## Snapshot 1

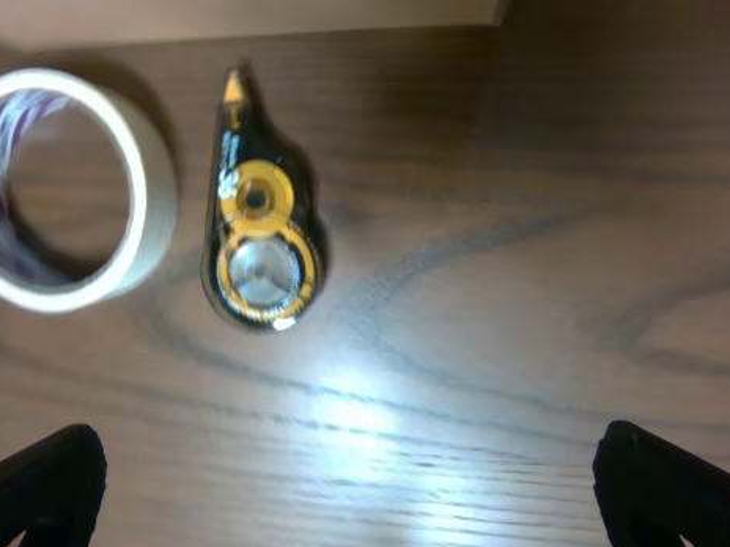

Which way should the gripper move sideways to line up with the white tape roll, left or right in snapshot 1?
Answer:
left
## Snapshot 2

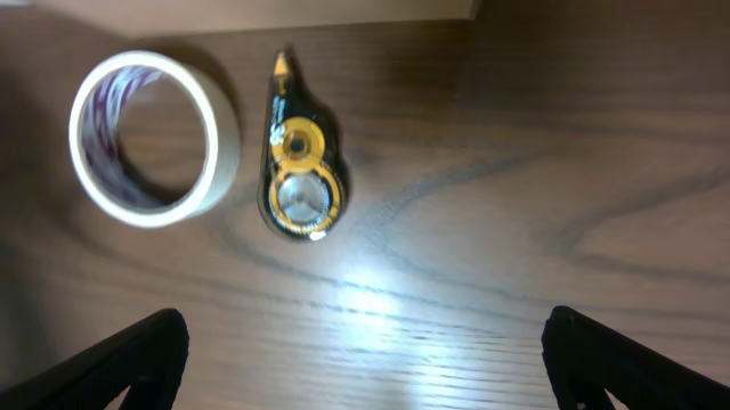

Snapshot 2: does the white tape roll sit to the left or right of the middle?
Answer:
left
